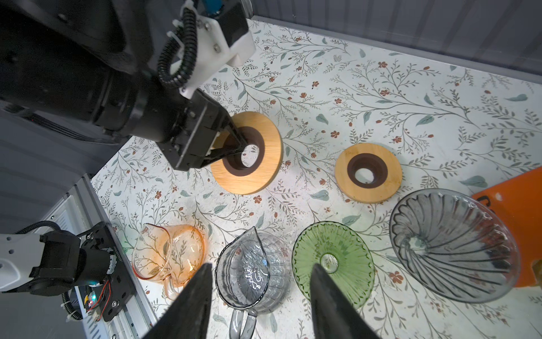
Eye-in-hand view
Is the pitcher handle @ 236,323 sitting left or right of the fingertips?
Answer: From the hand's current position, the pitcher handle @ 236,323 is to the left.
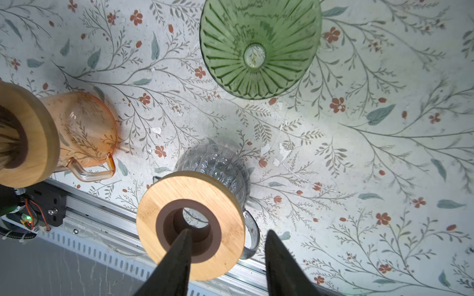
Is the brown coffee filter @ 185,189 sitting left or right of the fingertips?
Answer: From the hand's current position, the brown coffee filter @ 185,189 is to the left.
